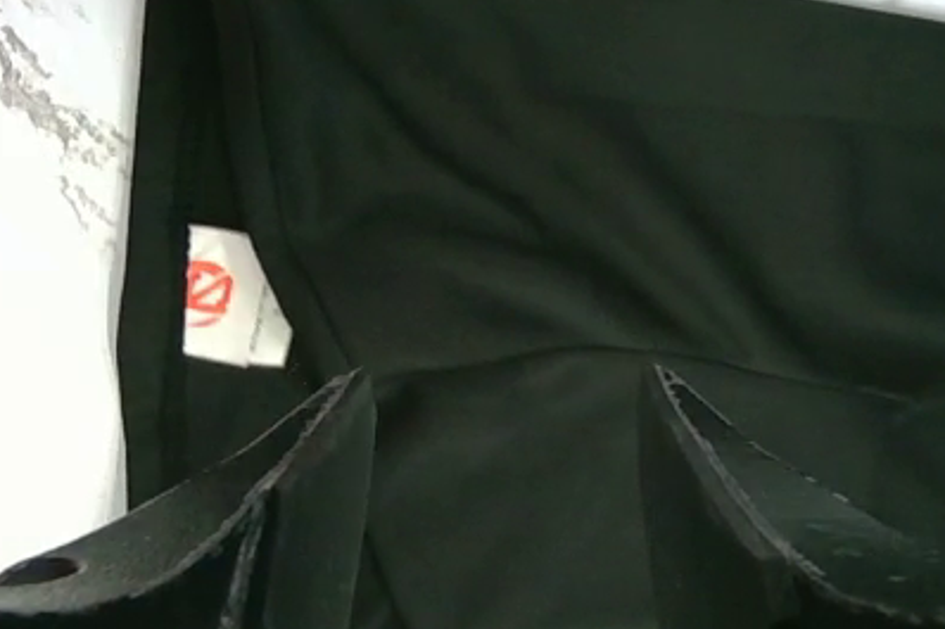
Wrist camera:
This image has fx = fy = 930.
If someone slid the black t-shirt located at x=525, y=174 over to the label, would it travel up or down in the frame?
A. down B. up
A.
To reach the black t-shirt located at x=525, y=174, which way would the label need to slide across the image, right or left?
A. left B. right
B.
